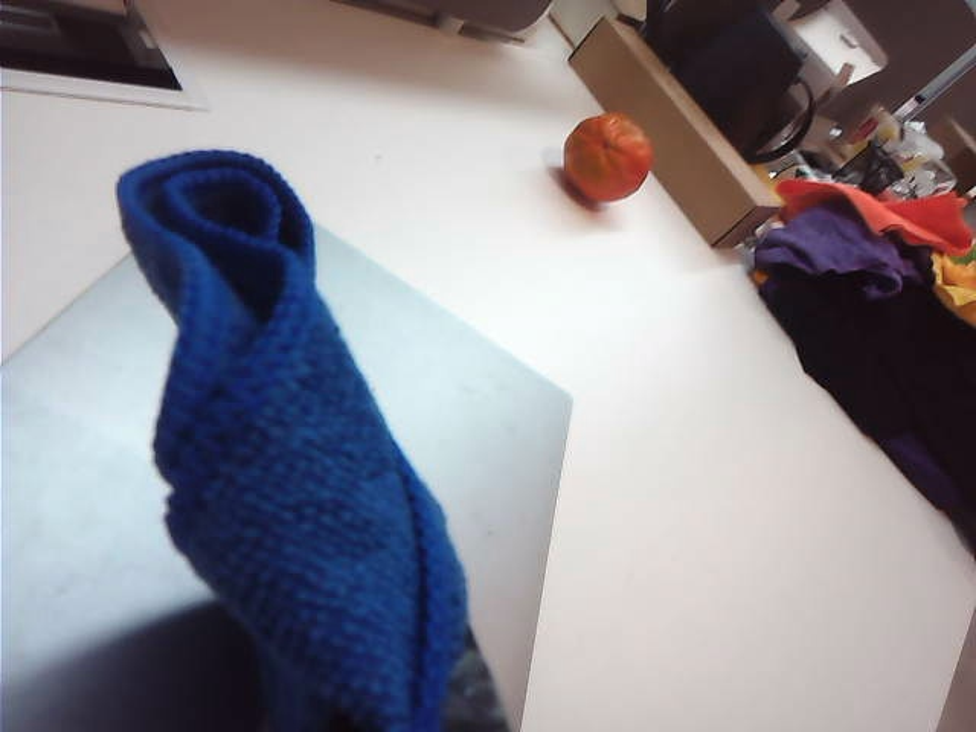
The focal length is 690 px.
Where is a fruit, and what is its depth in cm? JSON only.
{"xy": [609, 156], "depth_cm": 59.8}
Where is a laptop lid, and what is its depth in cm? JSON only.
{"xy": [488, 410], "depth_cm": 36.8}
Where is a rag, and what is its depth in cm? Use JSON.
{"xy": [282, 458], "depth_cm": 9.7}
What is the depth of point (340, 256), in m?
0.371
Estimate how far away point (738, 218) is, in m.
0.736
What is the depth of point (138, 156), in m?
0.359
